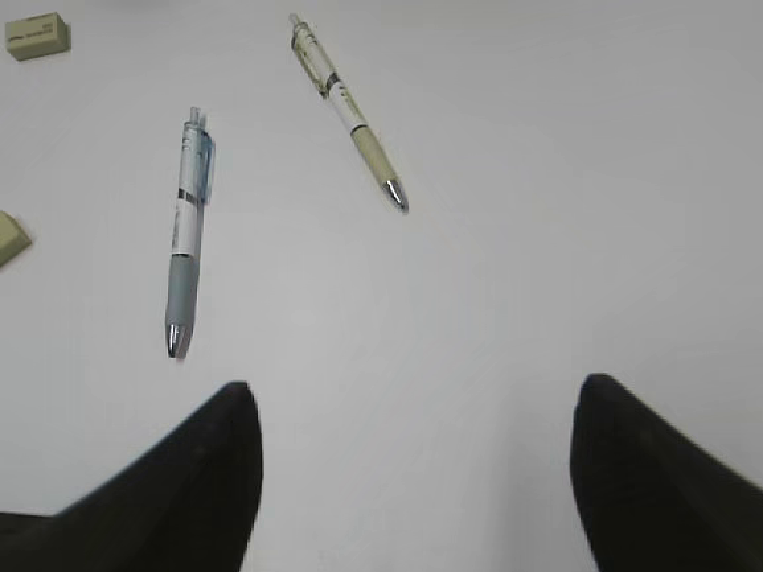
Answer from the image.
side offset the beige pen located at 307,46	left: 0.060 metres
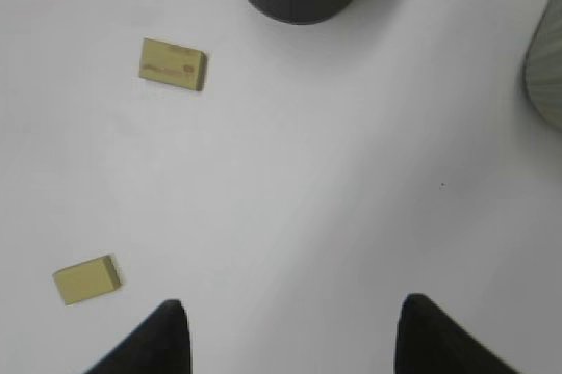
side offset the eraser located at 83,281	left: 0.124 metres
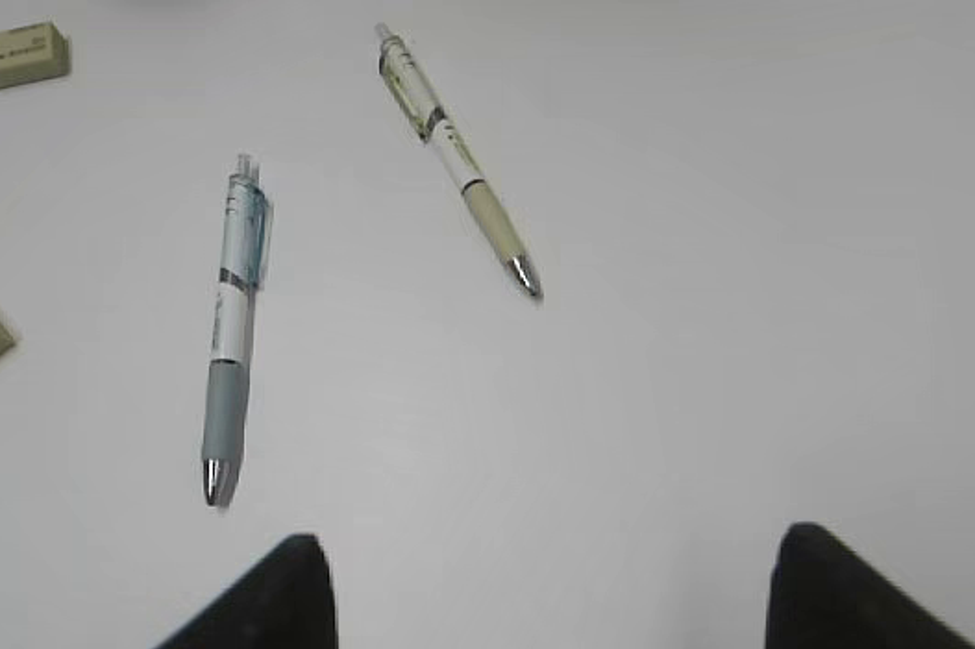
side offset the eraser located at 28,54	left: 0.217 metres
